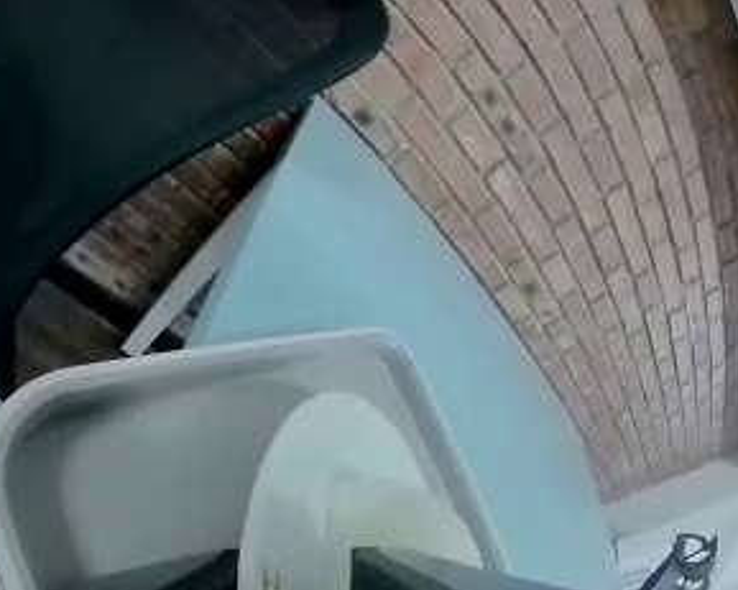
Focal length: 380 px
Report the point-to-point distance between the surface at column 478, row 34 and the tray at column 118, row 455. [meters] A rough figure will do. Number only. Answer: 0.72
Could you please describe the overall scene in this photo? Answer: A pale, shallow tray with a white rounded object in it sits in the foreground, with dark gripper fingers at the bottom edge. Behind it are a light blue surface and a brick wall, which look tilted and curved from this camera angle. A large dark object fills the upper left corner.
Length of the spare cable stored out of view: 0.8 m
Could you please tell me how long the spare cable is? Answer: It is 0.8 m long.
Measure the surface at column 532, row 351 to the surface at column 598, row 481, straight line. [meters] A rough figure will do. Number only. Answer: 1.04
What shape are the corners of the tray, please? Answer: The tray's corners are rounded.
